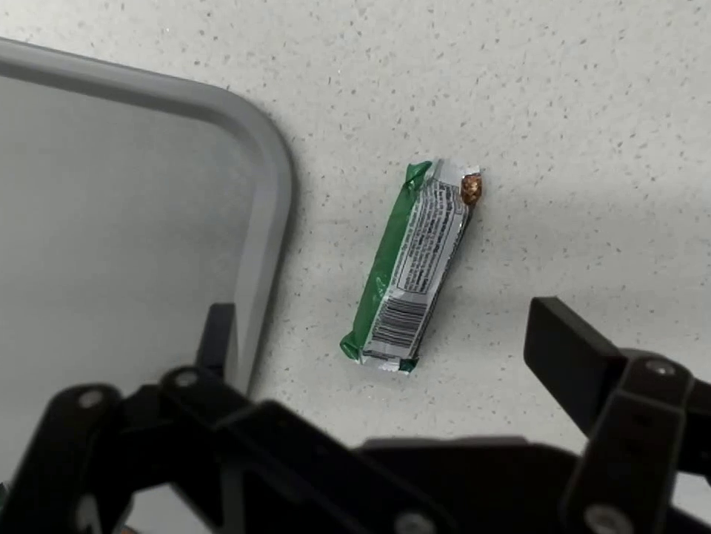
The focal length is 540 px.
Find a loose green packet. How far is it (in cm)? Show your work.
Pixel: (409, 271)
Edges: (374, 365), (451, 163)
Size in pixels = √((451 − 374)² + (365 − 163)²) = 216 px
Physical size ≈ 13.2 cm
Distance from the camera = focal length × physical size / size in pixels = 540 × 13.2 / 216 = 33.0 cm
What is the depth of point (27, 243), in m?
0.32
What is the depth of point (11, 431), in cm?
36.7
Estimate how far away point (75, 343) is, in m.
0.35
